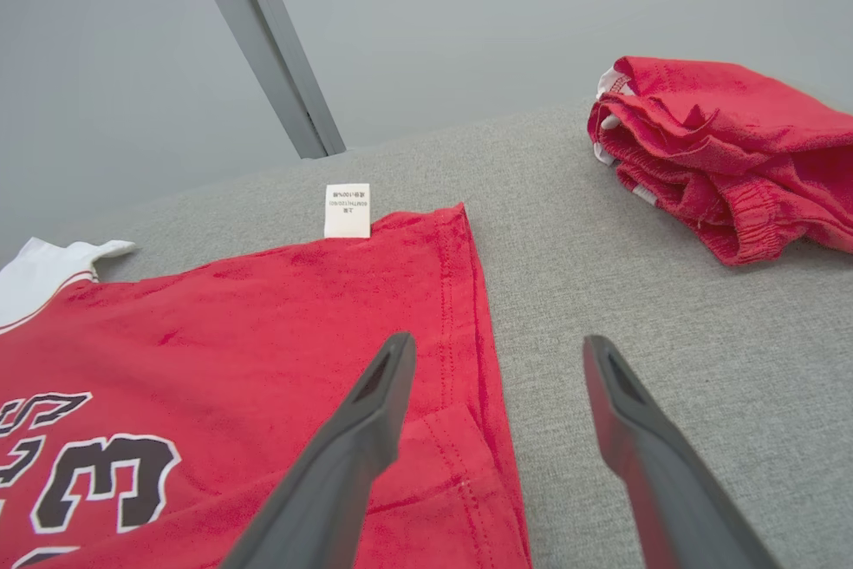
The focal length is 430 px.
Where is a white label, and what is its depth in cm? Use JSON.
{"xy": [346, 196], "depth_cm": 24.7}
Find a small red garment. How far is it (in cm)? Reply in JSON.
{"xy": [770, 170], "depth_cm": 19.1}
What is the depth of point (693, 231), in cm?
23.2
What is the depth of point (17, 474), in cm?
20.1
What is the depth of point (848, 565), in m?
0.132
